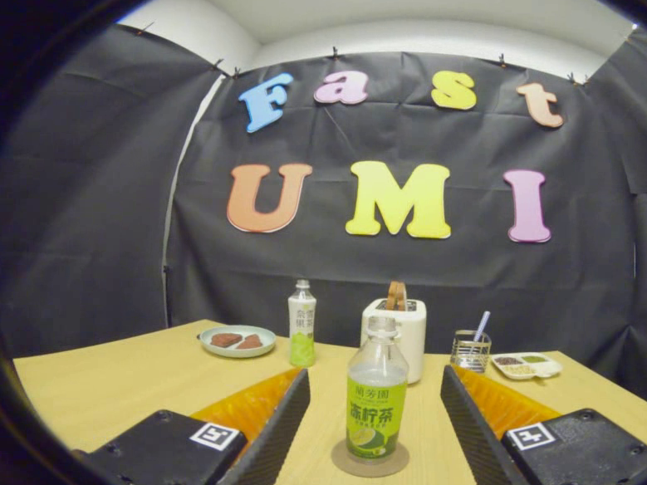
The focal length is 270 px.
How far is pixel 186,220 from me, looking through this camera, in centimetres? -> 95.6
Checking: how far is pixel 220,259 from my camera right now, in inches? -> 35.6
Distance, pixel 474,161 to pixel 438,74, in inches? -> 20.1
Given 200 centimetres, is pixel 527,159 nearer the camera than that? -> yes
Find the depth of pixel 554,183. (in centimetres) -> 62.4
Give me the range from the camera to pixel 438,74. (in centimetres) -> 81.8
